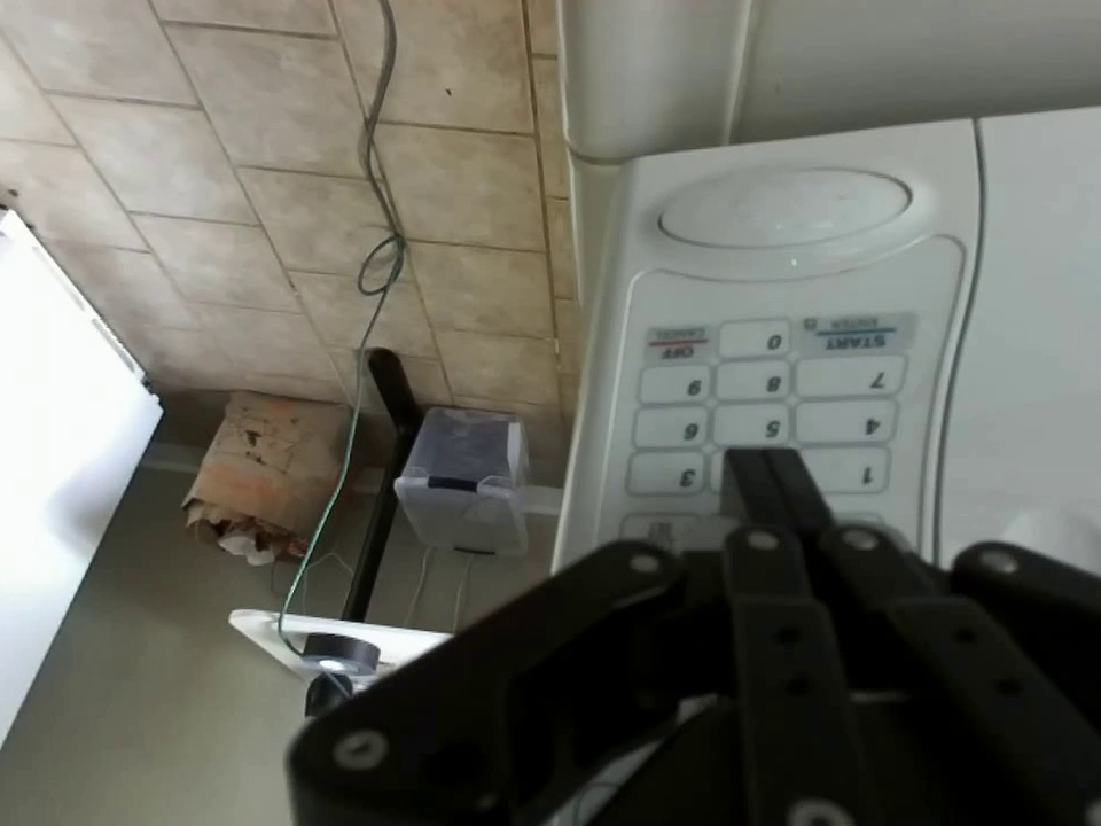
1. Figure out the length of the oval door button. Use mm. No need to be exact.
Around 64 millimeters
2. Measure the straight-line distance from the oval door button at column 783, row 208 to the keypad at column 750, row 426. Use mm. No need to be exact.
Around 65 millimeters
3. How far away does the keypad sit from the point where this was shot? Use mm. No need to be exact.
Around 194 millimeters
